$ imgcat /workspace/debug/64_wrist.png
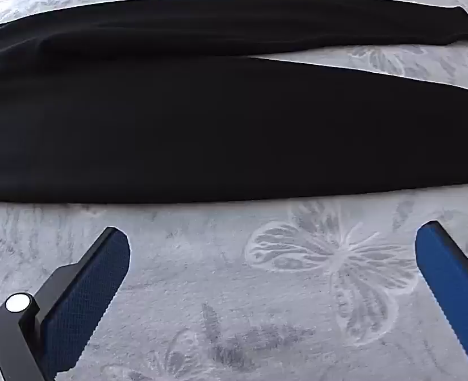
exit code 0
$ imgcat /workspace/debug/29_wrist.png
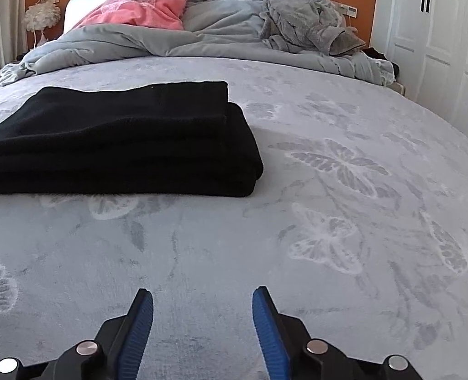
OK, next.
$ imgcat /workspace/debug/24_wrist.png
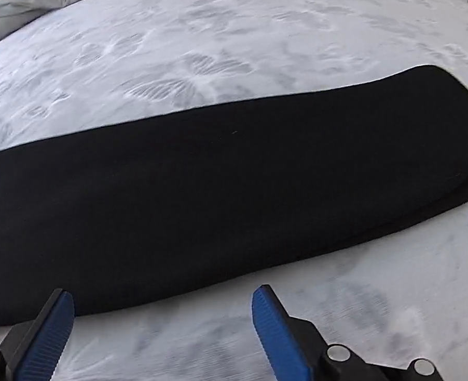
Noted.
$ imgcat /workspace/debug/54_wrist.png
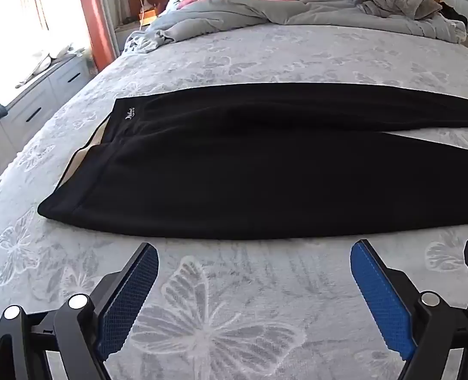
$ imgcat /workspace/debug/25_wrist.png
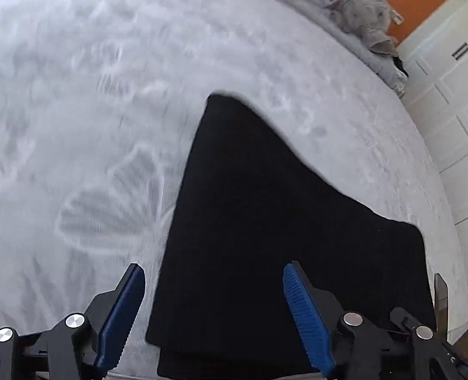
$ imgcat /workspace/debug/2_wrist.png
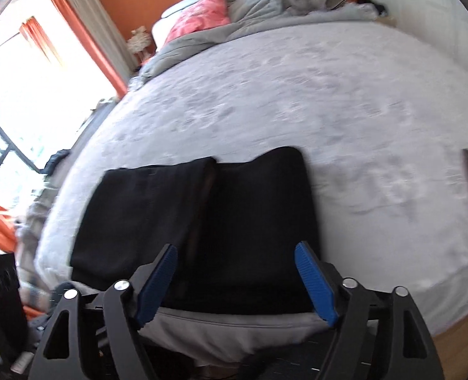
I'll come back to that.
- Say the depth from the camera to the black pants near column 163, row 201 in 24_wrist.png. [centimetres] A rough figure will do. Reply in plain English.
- It's roughly 21 centimetres from the lens.
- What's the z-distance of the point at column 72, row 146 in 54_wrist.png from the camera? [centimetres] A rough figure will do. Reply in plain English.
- The camera is 47 centimetres from the point at column 72, row 146 in 54_wrist.png.
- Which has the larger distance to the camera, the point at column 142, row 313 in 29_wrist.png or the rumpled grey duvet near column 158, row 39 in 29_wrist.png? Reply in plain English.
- the rumpled grey duvet near column 158, row 39 in 29_wrist.png
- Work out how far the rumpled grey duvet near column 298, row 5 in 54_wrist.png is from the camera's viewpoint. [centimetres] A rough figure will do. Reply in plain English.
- Somewhere near 99 centimetres.
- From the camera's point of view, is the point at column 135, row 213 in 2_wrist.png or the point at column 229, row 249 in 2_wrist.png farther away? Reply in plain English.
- I'd go with the point at column 135, row 213 in 2_wrist.png.
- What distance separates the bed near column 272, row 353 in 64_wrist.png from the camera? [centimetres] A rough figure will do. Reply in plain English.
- 21 centimetres, roughly.
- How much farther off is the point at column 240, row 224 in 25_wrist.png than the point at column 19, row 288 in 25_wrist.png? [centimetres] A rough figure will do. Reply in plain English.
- 10 centimetres farther.
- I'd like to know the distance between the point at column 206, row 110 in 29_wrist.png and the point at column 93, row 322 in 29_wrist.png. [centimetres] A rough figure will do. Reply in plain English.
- Best guess: 20 centimetres.
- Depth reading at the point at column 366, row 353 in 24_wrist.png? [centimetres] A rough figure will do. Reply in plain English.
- 14 centimetres from the camera.
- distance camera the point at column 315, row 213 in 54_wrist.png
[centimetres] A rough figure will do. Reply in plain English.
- I'd estimate 29 centimetres.
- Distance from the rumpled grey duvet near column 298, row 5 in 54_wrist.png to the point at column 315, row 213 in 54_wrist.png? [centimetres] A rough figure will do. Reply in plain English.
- Looks like 113 centimetres.
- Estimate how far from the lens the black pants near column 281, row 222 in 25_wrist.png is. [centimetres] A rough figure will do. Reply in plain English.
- About 25 centimetres from the camera.
